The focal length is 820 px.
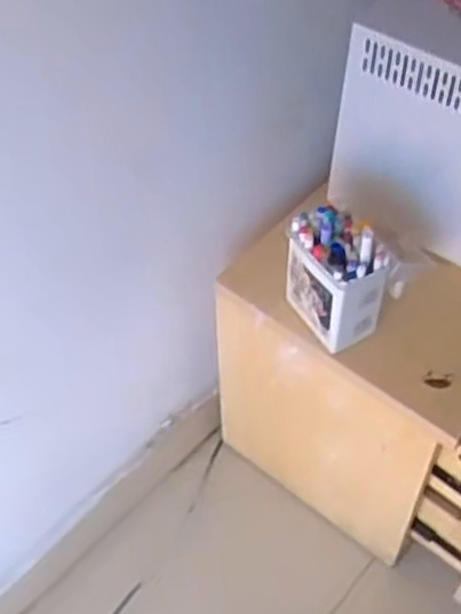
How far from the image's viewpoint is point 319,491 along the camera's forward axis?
1.191m

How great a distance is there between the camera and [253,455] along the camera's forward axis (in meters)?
1.275

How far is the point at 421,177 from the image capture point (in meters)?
0.935

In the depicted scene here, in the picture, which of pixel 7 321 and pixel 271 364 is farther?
pixel 271 364

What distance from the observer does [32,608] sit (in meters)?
1.148

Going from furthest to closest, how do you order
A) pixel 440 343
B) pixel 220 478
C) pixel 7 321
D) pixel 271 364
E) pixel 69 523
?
pixel 220 478, pixel 69 523, pixel 271 364, pixel 440 343, pixel 7 321

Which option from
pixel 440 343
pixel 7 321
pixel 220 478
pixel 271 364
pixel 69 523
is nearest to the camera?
pixel 7 321

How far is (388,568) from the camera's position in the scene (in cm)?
117.6

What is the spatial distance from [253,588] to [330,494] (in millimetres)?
169

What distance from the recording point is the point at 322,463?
1.129 m

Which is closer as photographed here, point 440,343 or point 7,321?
point 7,321

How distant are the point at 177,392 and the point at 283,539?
26.3 cm

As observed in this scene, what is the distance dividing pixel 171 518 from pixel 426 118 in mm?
674

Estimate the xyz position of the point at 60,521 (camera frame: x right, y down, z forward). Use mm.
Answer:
(-227, 289, 1123)

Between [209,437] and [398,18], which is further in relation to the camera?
[209,437]

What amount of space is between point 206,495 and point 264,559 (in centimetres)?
12.8

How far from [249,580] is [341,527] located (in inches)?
6.14

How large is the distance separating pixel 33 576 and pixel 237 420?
13.96 inches

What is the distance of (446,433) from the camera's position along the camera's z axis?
2.880 ft

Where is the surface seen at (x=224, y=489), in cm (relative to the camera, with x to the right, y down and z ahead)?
(-0.7, 27.6, 124.2)

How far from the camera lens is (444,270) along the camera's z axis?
97.3 cm

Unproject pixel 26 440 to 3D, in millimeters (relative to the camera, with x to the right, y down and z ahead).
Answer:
(-236, 156, 980)

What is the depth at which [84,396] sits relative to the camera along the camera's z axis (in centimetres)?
102.8
